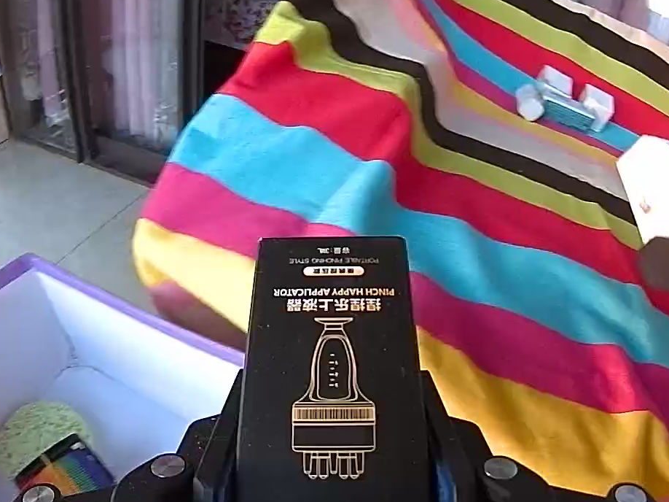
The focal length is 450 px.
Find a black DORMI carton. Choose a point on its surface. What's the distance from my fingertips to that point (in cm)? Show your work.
Where the fingertips would meet: pixel (332, 371), depth: about 13.1 cm
Black DORMI carton: pixel (332, 432), depth: about 9.1 cm
Forward = object depth - fingertip depth = 9.1 - 13.1 = -4.0 cm
Right of the fingertips: about 0.0 cm
Down from the fingertips: about 0.3 cm
Distance = sqrt(forward^2 + right^2 + down^2) = sqrt((-4.0)^2 + 0.0^2 + 0.3^2) = 4.0 cm
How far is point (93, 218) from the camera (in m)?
1.092
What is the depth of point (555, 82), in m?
0.497
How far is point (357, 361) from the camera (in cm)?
10.3
